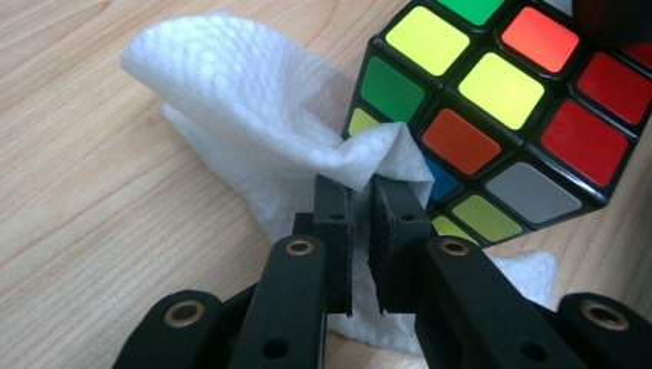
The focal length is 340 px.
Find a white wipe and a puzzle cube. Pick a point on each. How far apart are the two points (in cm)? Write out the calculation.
White wipe: pixel (263, 129), depth ≈ 7.4 cm
Puzzle cube: pixel (494, 108), depth ≈ 7.0 cm
Offset across the image ≈ 4.9 cm
Depth offset = 7.4 - 7.0 = 0.4 cm
Distance = √(offset across the image² + depth offset²) = √(4.9² + 0.4²) = 4.9 cm
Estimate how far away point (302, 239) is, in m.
0.06
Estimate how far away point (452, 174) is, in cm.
8.4
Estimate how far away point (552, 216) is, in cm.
7.4
